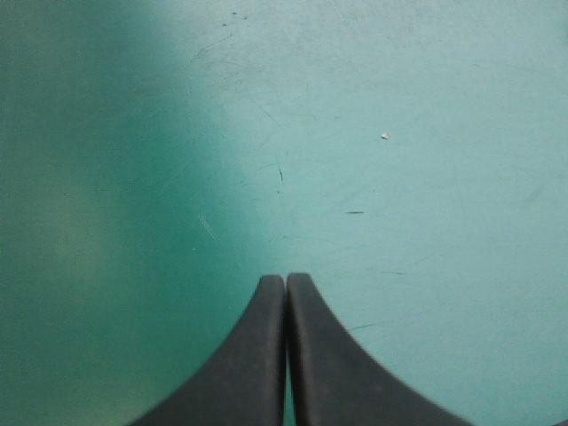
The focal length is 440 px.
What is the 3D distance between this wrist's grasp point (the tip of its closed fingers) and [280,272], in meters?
0.119

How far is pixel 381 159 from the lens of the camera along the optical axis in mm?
264

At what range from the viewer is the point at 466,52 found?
29.5 centimetres

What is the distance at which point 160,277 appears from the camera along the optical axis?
243 mm

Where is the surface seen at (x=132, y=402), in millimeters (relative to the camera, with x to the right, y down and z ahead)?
(-72, 103, 215)

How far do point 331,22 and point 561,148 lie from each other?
171 mm

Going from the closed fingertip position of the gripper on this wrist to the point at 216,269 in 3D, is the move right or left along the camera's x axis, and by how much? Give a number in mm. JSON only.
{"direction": "left", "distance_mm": 37}

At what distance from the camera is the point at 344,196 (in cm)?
25.5

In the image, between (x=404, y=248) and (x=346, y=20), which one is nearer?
(x=404, y=248)

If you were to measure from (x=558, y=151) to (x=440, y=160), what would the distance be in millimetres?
66

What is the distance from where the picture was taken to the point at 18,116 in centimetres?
30.6

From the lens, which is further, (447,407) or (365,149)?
(365,149)

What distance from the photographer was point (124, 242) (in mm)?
255

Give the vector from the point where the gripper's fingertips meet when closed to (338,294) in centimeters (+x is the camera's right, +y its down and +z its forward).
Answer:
(2.9, 2.3, 11.0)

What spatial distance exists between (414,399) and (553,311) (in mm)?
193

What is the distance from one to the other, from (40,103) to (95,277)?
0.466 feet

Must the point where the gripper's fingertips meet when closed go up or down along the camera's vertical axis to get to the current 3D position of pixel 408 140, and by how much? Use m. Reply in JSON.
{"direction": "up", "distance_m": 0.062}

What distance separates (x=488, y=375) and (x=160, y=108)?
0.807 feet

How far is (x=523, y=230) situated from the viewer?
0.236m

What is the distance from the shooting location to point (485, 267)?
0.229 metres

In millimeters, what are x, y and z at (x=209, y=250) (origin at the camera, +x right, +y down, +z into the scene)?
(-40, 34, 248)

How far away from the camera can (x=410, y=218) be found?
245 millimetres

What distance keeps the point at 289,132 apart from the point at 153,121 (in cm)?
9.2

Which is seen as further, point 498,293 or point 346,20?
point 346,20

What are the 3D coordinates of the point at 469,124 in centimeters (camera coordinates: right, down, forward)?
(11.5, -4.1, 26.9)
